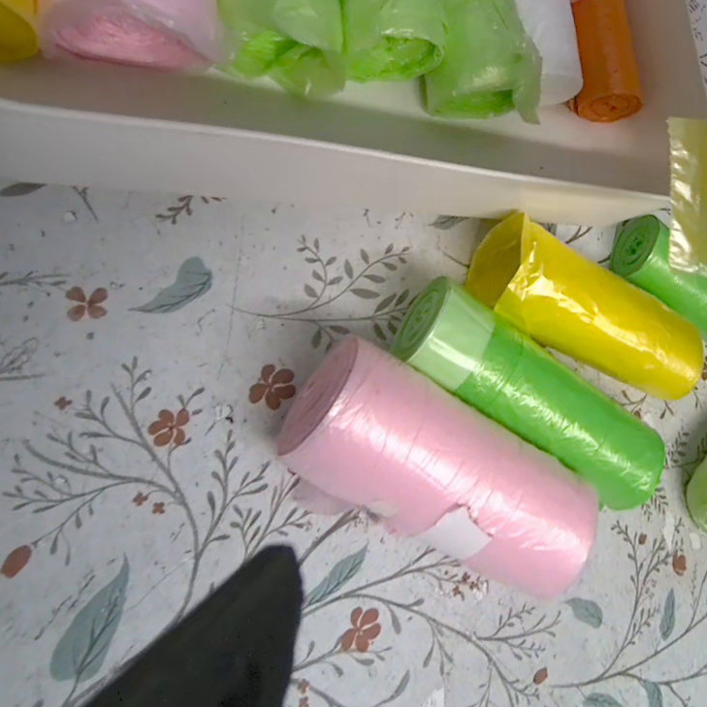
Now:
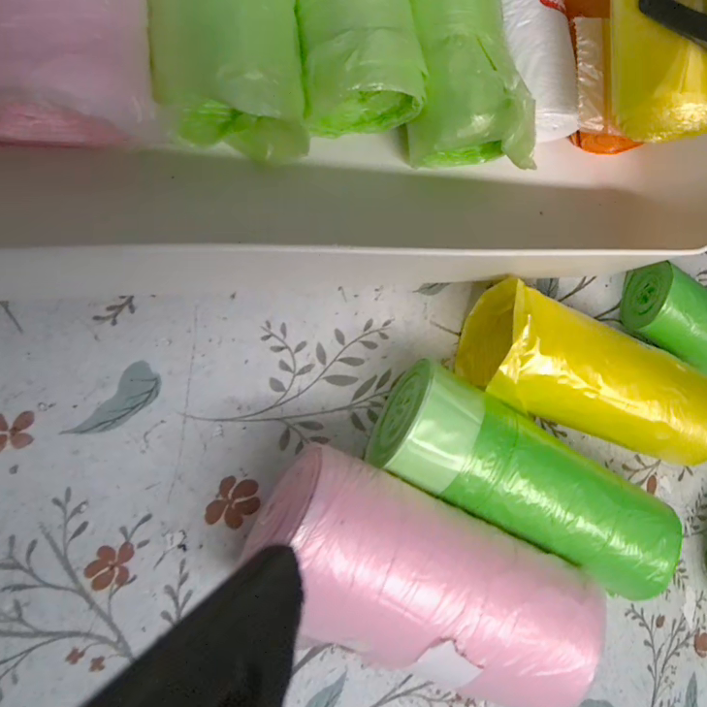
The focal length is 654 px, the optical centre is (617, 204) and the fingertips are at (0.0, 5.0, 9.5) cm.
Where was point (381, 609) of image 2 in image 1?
[407, 472]
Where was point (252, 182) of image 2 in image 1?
[295, 111]
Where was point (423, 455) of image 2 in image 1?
[441, 352]
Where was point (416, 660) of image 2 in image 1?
[434, 524]
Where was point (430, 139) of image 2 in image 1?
[448, 86]
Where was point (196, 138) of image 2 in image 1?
[244, 70]
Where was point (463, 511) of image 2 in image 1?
[474, 408]
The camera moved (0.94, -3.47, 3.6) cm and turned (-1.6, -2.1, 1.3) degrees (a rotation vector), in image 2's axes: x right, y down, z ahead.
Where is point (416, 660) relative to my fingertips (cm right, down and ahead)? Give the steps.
Same point in image 1: (434, 524)
Lens distortion: small
Without the rotation = (434, 524) rotated by (1.6, 2.1, -1.3) degrees = (469, 503)
Disparity in y = 503 − 660 = -157 px
Pixels from centre = 503 − 204 = 299 px
Depth = (focal length × move down − pixels from centre × move ahead) / disparity = (654 × (-3.47) − 299 × 3.6) / (-157) = (-2269.38 − 1076.4) / (-157) = -3345.78 / (-157) = 21.3 cm
Right of the camera ≈ -6.6 cm
Down from the camera ≈ 13.9 cm
Offset = (right, down, depth) − fingertips = (-6.6, 13.9, 21.3) − (0.0, 5.0, 9.5) = (-6.6, 8.9, 11.8) cm
Is that point where the fingertips would close? no
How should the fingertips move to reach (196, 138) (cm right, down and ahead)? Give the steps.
Same point in image 1: (244, 70)
Lens distortion: small
Without the rotation = (244, 70) rotated by (1.6, 2.1, -1.3) degrees = (270, 62)
Disparity in y = 62 − 138 = -76 px
Pixels from centre = 62 − 204 = -142 px
Depth = (focal length × move down − pixels from centre × move ahead) / disparity = (654 × (-3.47) − (-142) × 3.6) / (-76) = (-2269.38 − (-511.2)) / (-76) = -1758.18 / (-76) = 23.1 cm
Right of the camera ≈ -14.9 cm
Down from the camera ≈ -2.2 cm
Offset = (right, down, depth) − fingertips = (-14.9, -2.2, 23.1) − (0.0, 5.0, 9.5) = (-14.9, -7.2, 13.6) cm
Is that point where the fingertips would close? no
